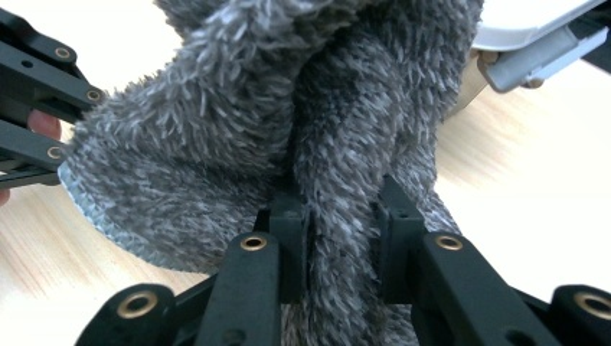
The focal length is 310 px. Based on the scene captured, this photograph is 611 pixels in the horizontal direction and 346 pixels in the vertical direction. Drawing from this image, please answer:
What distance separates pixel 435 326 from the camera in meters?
0.06

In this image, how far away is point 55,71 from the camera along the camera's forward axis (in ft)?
0.44

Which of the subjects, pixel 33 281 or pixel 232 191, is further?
pixel 33 281

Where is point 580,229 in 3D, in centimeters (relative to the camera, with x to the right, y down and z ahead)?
(21.9, 4.6, 24.7)

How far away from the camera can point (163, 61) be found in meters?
0.28

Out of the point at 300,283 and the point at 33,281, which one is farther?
the point at 33,281

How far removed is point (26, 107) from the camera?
0.15 m

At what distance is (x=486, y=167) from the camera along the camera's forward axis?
0.27 m

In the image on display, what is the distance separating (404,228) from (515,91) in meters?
0.33

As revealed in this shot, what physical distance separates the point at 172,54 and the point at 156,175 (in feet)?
0.80

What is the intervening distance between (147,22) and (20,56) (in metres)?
0.21

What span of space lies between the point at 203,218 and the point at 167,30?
28.3cm

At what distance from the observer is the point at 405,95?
0.09 m

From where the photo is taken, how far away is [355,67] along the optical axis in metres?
0.08

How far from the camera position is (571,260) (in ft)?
0.77

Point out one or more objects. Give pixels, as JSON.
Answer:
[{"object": "grey fleece cloth", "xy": [288, 114]}]

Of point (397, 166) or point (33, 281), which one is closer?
point (397, 166)

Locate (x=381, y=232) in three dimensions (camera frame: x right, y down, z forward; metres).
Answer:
(0.019, 0.015, 0.078)
